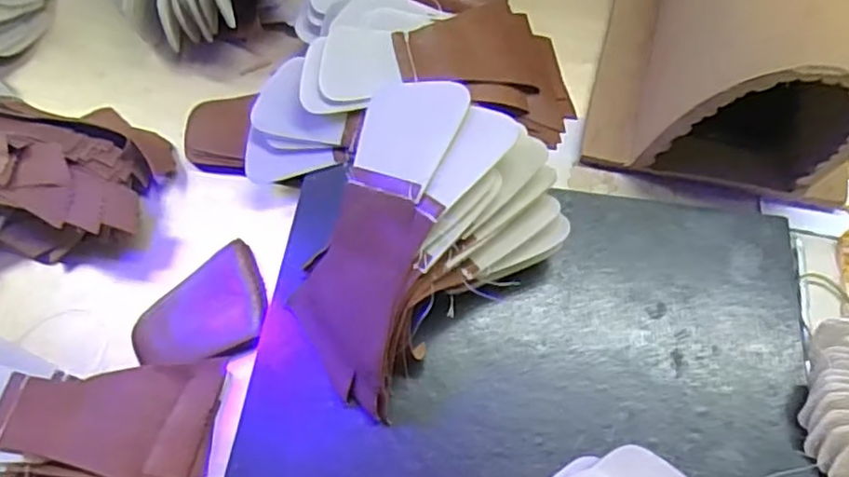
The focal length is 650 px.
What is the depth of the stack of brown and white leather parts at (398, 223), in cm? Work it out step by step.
Endpoints: (463, 84), (324, 366)
Real size ~ 16.6 cm
Apparent size = sqrt((463 - 324)**2 + (366 - 84)**2) = 314 px
Distance from the camera = focal length * real size / apparent size = 650 * 16.6 / 314 = 34.4 cm
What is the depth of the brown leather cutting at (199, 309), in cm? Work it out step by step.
Endpoints: (140, 364), (258, 267)
Real size ~ 9.2 cm
Apparent size = sqrt((258 - 140)**2 + (364 - 267)**2) = 153 px
Distance from the camera = focal length * real size / apparent size = 650 * 9.2 / 153 = 39.1 cm
